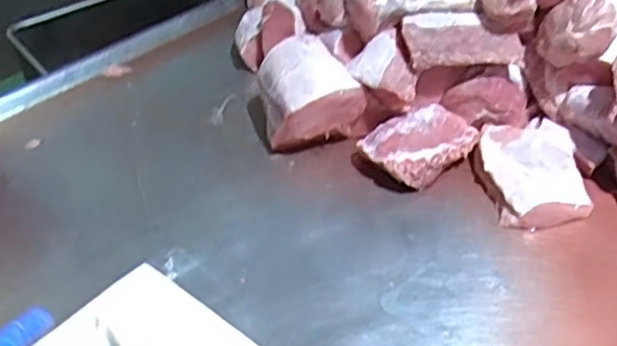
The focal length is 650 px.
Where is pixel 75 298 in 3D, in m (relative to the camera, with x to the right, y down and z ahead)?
(-0.311, 0.168, 0.875)

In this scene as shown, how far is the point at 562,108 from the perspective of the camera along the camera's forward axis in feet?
3.327

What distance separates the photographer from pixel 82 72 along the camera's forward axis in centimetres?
134.0

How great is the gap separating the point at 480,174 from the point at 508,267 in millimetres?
180

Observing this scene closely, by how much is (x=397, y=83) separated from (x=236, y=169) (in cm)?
28.8

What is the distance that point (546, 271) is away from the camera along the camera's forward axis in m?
0.852

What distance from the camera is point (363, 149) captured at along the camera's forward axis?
1008 mm

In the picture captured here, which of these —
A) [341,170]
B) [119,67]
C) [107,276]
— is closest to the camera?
[107,276]

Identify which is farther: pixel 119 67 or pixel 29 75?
pixel 29 75

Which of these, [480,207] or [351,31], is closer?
[480,207]

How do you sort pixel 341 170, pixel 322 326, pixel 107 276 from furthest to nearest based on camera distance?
1. pixel 341 170
2. pixel 107 276
3. pixel 322 326

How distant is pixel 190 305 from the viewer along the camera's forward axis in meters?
0.586

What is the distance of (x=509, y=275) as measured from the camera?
0.841m

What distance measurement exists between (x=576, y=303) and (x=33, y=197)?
0.797m

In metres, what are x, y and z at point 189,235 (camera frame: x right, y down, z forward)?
(-0.170, 0.089, 0.934)

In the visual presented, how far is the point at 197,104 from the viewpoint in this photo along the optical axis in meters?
1.222

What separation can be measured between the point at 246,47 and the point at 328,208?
1.513ft

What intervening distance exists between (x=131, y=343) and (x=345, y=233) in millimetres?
414

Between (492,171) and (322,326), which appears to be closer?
(322,326)

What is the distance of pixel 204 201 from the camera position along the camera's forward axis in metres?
0.983

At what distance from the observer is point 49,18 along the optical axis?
191.1cm

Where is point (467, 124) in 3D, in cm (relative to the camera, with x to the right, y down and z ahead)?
(24.8, -7.6, 102.1)

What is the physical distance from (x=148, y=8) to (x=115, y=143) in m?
1.083
